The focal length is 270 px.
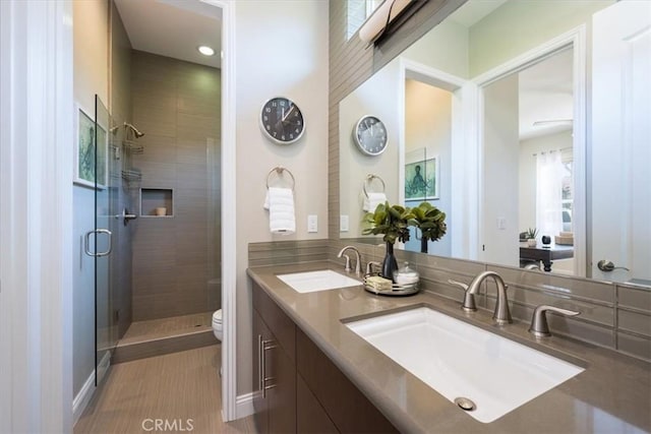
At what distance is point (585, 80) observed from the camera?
29.5 inches

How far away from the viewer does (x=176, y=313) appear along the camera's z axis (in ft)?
9.48

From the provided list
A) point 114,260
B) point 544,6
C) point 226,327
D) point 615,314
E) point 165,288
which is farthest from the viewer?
point 165,288

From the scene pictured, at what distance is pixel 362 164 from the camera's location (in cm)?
164

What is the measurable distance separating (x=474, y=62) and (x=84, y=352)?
2601mm

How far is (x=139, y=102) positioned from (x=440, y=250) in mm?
3197

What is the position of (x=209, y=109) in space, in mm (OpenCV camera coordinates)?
(-1320, -1222, 3084)

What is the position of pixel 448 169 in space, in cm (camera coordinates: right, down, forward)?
(52, -20, 116)

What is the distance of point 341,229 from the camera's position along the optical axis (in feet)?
5.81

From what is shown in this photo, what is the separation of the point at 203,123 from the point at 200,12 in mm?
1614

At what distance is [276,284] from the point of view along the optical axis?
4.20ft

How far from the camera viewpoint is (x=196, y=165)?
119 inches

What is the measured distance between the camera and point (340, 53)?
1.80 metres

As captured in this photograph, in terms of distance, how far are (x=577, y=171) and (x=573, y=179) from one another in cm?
2

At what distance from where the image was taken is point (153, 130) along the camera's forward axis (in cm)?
283

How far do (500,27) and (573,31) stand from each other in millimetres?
229

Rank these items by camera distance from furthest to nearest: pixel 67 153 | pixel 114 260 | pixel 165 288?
pixel 165 288, pixel 114 260, pixel 67 153

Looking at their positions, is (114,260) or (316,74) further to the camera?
(114,260)

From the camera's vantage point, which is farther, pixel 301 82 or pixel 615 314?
pixel 301 82

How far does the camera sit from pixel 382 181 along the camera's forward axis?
1522 mm

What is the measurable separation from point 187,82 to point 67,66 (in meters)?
2.27

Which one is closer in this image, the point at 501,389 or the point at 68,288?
the point at 501,389

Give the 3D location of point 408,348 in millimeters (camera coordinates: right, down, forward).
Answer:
(259, 409, 849)
